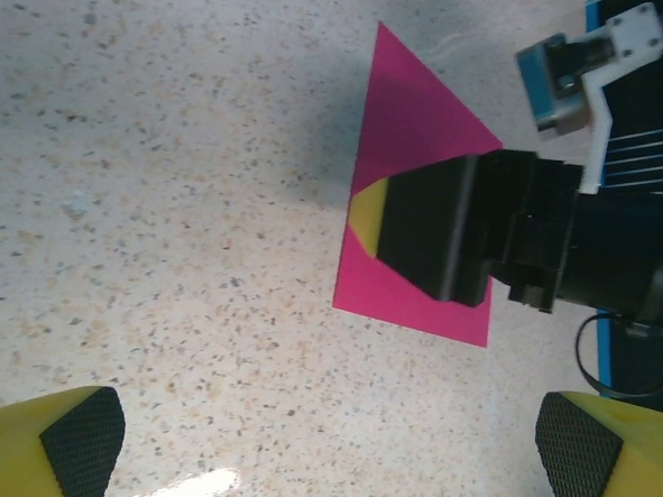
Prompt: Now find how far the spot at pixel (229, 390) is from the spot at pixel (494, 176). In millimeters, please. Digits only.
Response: 146

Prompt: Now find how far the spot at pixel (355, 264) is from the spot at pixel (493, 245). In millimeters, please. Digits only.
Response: 98

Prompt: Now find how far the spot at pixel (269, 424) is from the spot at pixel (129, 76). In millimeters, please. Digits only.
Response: 166

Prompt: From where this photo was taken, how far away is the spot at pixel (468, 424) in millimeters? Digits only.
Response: 344

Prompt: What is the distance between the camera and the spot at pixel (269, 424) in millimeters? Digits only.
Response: 210

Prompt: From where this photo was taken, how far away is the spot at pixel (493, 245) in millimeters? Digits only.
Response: 175

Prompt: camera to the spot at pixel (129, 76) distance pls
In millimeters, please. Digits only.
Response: 170

